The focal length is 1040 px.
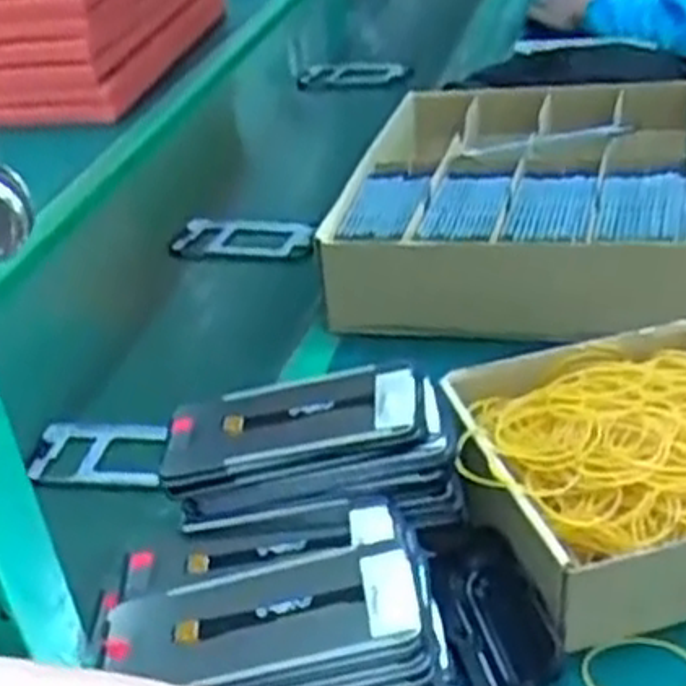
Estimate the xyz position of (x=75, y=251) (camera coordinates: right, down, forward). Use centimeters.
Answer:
(-37.3, -12.7, 145.3)

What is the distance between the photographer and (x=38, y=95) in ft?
4.814

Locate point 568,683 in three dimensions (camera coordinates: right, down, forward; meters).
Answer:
(0.118, 0.179, 0.541)

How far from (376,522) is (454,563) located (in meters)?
0.062

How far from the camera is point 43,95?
146.9cm

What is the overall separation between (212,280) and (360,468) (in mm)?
574

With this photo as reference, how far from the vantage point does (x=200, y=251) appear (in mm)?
1117

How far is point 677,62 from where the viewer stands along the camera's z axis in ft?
3.974

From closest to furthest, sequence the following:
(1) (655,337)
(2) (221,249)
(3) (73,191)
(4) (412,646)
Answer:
(4) (412,646)
(1) (655,337)
(2) (221,249)
(3) (73,191)

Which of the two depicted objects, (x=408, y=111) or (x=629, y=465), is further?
(x=408, y=111)

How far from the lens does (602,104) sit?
1093mm

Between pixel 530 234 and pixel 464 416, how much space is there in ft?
0.826

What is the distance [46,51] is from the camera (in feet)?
4.635

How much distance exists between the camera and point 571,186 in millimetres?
900

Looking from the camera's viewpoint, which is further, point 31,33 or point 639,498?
point 31,33

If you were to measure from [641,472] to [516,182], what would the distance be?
0.424 metres

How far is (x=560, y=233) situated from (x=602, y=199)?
2.54 inches

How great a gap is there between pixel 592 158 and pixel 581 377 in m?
0.350

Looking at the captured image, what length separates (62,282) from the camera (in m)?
1.473

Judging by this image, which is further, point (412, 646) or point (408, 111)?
point (408, 111)

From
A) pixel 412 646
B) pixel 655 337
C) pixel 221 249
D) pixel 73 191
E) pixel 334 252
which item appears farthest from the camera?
pixel 73 191

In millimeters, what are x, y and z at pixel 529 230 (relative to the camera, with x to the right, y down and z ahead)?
(145, -87, 860)

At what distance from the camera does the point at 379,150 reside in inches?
48.41
